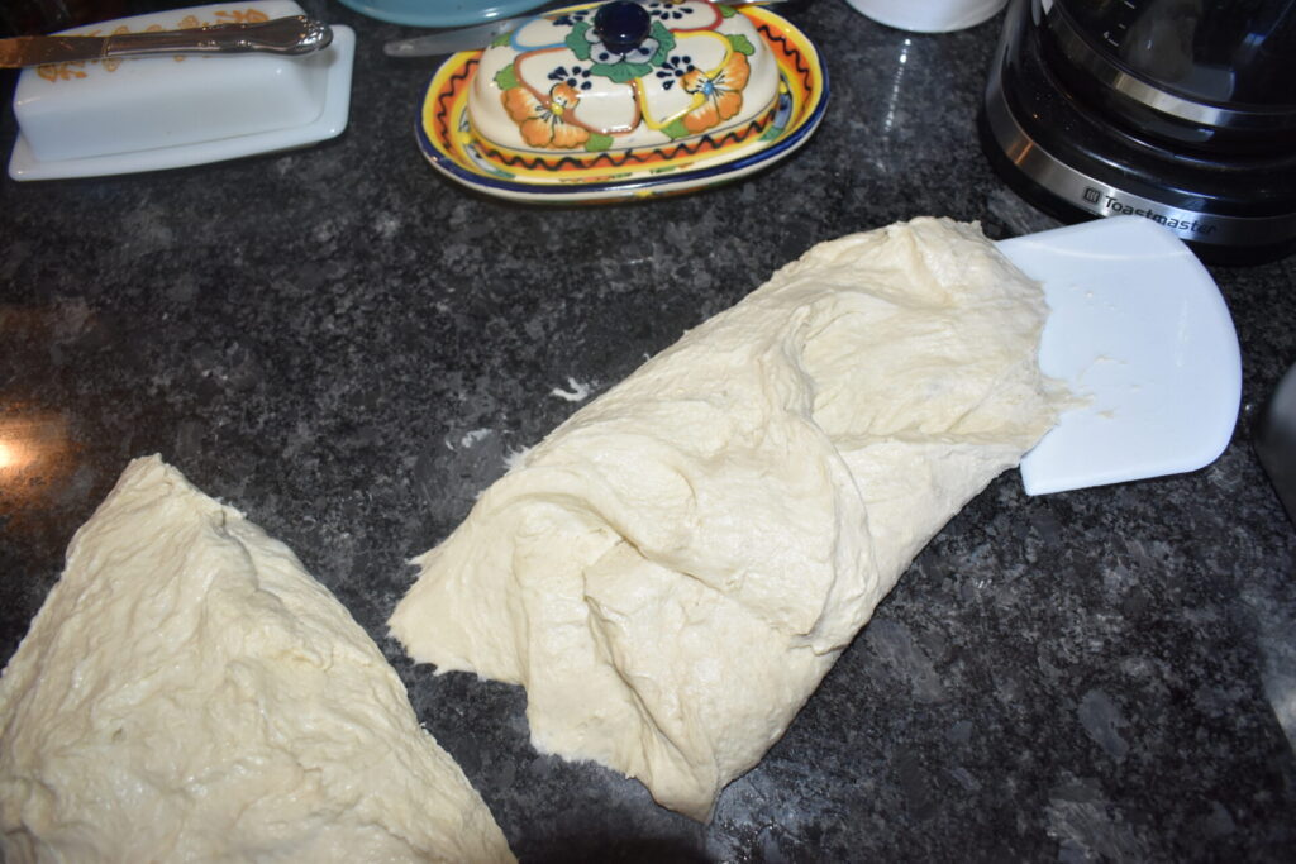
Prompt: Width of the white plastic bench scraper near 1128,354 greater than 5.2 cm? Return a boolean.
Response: True

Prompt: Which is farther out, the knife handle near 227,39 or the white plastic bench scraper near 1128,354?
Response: The knife handle.

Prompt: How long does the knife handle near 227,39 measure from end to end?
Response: 11.7 cm.

